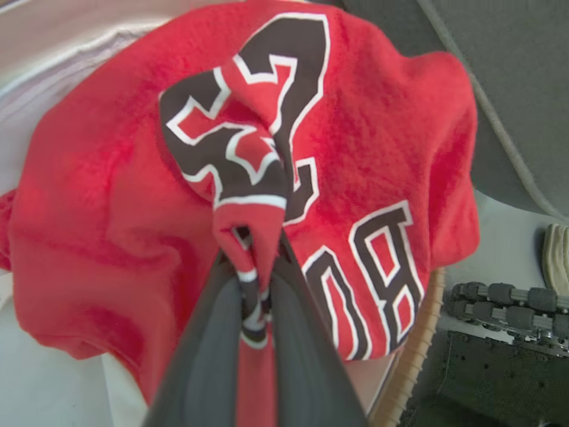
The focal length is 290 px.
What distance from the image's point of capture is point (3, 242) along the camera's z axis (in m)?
0.123

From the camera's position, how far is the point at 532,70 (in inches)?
9.57

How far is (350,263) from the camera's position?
126mm

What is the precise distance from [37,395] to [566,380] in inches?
15.86

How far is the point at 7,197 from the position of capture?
126 millimetres

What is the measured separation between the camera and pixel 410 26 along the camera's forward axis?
0.902ft

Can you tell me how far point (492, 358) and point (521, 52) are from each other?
0.924 ft

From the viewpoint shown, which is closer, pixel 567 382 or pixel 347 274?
pixel 347 274

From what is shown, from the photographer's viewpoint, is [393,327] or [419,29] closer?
[393,327]

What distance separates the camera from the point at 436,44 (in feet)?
0.891

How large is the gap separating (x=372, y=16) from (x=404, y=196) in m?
0.266

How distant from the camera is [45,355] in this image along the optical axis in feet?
0.504

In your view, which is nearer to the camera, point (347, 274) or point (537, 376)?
point (347, 274)

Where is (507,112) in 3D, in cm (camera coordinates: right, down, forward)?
(20.1, -9.1, 27.8)

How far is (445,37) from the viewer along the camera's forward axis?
0.263 metres

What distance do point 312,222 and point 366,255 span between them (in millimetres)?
27

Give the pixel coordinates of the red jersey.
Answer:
(105, 196)

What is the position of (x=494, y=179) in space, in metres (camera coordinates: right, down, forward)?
(0.229, -0.038, 0.340)
